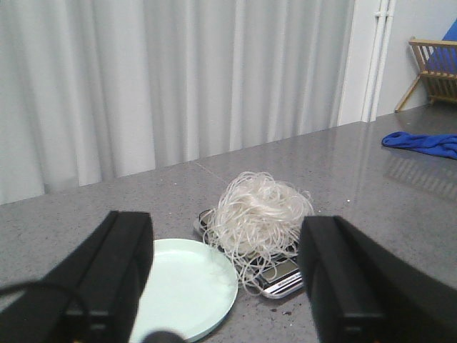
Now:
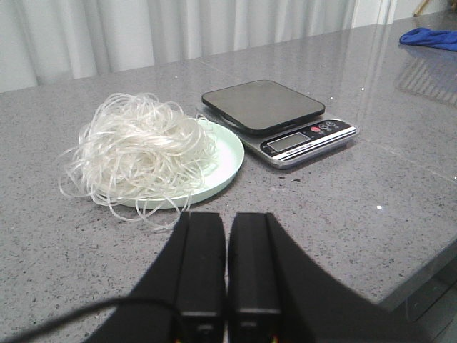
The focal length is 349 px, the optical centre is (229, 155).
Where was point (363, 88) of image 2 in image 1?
[348, 199]
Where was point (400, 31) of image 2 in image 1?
[382, 131]
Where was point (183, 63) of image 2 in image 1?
[182, 166]
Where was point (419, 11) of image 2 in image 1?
[400, 107]
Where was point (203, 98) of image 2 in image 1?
[200, 215]
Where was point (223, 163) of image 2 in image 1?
[218, 294]
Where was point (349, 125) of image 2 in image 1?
hidden
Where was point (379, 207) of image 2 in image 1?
out of view
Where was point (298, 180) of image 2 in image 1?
[289, 313]
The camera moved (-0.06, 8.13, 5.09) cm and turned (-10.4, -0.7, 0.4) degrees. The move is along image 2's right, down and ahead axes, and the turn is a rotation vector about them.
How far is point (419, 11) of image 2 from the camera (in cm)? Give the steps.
In image 1: (400, 107)
Lens distortion: small
Without the rotation = (400, 107) rotated by (10.4, 0.7, -0.4) degrees = (412, 38)
Disparity in y = 38 - 11 = 27 px
Pixels from centre = 38 - 155 = -117 px
Depth = (focal length * move down - pixels from centre * move ahead) / disparity = (349 * 8.13 - (-117) * 5.09) / 27 = (2837.37 - (-595.53)) / 27 = 3432.9 / 27 = 127.1 cm
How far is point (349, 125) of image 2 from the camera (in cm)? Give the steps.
In image 1: hidden, so can't triangulate
Estimated depth ~ 46.8 cm
